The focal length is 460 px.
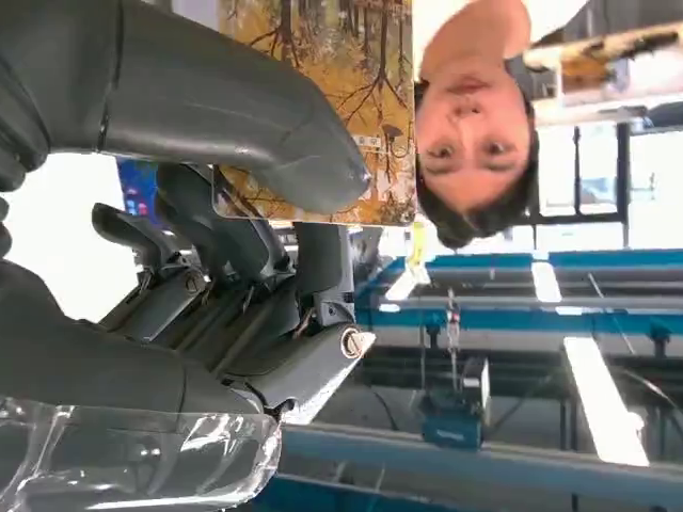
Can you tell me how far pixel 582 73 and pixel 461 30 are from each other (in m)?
2.293

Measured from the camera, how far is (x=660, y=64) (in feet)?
7.902

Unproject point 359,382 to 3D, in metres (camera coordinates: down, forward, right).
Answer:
(1.057, 3.850, 0.144)

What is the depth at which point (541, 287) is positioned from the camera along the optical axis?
512.3 cm

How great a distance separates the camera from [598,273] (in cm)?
585.2

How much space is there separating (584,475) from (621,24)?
205.0 centimetres

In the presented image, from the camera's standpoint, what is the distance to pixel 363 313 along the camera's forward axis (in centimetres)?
504.3

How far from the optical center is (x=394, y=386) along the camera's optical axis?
12.368ft

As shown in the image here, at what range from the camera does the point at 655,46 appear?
216.6 centimetres

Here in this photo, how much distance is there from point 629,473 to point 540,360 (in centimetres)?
178.7

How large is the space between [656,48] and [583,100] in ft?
1.470

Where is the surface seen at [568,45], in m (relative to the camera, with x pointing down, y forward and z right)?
(-1.015, 2.243, 1.090)

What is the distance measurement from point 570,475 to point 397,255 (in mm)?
4421

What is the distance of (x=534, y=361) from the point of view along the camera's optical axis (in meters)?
3.675

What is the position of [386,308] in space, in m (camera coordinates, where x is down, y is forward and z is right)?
(0.568, 4.969, 0.482)

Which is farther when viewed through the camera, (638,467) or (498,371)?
(498,371)

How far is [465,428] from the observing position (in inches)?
79.34

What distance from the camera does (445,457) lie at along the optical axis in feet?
7.309

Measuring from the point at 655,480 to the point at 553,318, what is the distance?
2.487 meters
